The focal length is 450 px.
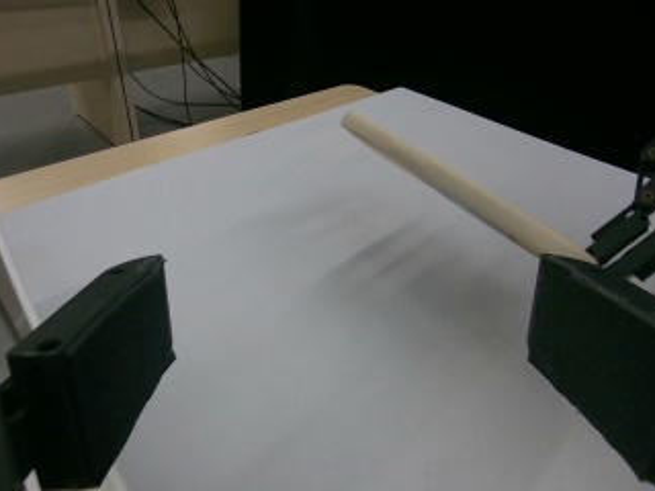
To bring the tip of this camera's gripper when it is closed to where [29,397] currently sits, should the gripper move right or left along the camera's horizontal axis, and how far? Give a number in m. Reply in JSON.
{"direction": "left", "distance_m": 0.048}

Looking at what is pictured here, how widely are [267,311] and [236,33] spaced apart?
5.662ft

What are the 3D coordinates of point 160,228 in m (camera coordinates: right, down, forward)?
(-0.136, -0.014, 0.358)

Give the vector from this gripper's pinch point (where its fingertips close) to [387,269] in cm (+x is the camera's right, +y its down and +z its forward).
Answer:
(4.0, 1.1, 23.3)

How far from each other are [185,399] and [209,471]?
43 mm

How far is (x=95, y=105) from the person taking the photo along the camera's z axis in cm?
178.3

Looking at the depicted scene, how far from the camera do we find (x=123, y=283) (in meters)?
0.081

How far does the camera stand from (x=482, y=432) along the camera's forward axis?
246mm

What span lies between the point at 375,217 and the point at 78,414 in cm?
34.7

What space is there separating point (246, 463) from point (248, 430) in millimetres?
18

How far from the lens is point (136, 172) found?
0.418 metres

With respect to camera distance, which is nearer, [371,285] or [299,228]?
[371,285]

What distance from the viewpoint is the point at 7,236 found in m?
0.332

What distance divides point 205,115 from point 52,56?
718 millimetres

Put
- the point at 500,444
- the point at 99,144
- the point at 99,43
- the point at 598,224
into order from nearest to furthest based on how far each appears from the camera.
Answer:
the point at 500,444 → the point at 598,224 → the point at 99,43 → the point at 99,144

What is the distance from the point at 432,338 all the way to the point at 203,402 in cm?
15.0

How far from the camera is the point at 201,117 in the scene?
2.019m

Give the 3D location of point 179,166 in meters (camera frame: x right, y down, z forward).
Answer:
(-0.147, -0.078, 0.434)

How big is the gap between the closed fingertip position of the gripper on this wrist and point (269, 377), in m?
0.166

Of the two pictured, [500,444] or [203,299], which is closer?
[500,444]

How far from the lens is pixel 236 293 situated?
310 millimetres

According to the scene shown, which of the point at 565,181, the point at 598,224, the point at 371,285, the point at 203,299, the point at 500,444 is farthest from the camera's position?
the point at 565,181

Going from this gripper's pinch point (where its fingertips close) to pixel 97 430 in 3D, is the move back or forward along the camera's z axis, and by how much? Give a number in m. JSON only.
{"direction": "back", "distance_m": 0.045}

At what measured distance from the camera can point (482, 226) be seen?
0.401 meters

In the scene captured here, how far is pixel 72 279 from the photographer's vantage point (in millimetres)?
304

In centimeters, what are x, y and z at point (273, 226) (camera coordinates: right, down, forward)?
(-4.6, -1.6, 37.5)

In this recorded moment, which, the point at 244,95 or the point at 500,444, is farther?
the point at 244,95
